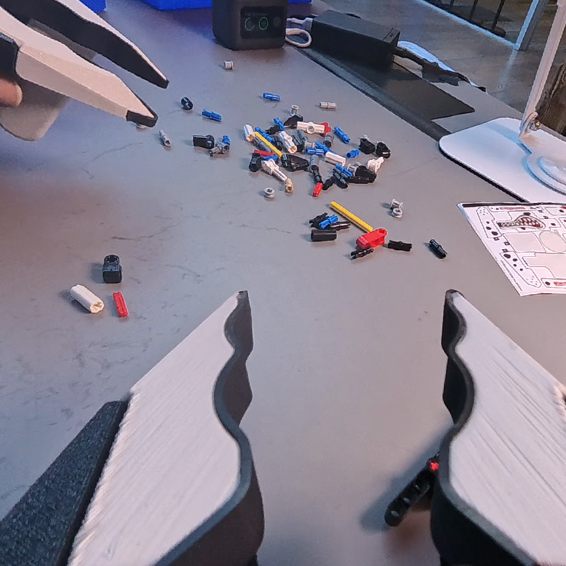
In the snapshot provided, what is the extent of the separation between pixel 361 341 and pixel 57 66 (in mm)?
204

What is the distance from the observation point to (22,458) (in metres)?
0.181

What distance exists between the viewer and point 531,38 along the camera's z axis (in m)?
3.644

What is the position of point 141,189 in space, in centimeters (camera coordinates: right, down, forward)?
(-8.8, -5.7, 32.5)

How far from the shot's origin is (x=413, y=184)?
37.2cm

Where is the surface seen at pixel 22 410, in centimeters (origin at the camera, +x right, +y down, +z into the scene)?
(-10.4, 5.5, 19.6)

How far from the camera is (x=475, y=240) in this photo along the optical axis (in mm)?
320

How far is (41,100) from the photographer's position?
0.910 ft

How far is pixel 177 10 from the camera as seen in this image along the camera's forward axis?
620 millimetres

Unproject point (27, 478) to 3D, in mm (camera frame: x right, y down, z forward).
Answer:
(-93, 75, 175)

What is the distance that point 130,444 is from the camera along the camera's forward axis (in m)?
0.082

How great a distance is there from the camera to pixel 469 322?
110mm

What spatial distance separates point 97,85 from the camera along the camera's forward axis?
0.875 ft
